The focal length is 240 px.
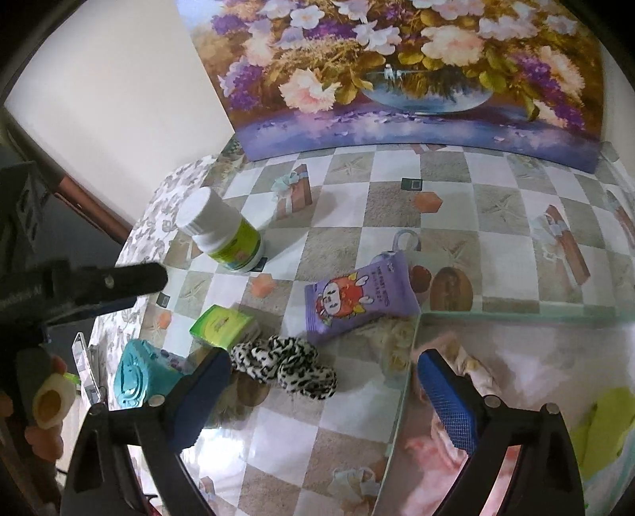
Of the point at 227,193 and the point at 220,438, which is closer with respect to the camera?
the point at 220,438

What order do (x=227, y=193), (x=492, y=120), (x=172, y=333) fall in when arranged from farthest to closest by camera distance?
1. (x=227, y=193)
2. (x=172, y=333)
3. (x=492, y=120)

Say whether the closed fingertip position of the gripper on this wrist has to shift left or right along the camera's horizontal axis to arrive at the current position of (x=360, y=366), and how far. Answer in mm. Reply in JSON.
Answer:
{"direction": "right", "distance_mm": 31}

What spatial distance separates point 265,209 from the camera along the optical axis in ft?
1.046

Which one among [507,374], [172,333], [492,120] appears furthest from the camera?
[172,333]

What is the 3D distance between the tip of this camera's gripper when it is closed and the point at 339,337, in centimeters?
8.5

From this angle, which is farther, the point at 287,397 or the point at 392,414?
the point at 287,397

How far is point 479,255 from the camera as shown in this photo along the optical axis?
0.192 m

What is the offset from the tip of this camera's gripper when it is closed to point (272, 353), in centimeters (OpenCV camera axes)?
(-3.7, 1.8, 4.4)

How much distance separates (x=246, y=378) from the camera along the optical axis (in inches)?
8.83

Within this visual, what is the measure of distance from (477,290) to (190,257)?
37.3 centimetres

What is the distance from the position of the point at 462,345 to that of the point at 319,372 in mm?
115

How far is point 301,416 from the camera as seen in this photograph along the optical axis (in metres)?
0.192

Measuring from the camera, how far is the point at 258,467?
7.06 inches

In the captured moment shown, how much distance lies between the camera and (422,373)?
0.338ft

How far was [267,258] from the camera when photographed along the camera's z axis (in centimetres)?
28.0

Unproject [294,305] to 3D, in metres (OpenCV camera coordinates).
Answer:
(-0.027, 0.025, 0.241)

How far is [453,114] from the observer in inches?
8.75

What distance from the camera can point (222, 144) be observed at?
0.469 meters

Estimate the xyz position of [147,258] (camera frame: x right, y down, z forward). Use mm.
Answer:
(-354, -43, 401)

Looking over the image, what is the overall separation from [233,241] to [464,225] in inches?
9.19

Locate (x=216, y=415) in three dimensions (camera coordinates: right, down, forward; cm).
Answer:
(-11.3, 14.6, 21.7)

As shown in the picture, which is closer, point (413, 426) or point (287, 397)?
point (413, 426)

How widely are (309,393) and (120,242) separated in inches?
60.87

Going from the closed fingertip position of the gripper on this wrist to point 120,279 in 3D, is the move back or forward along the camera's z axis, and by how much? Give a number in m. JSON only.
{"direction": "back", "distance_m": 0.036}

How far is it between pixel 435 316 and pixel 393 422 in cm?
9.1

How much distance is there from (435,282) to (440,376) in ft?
0.431
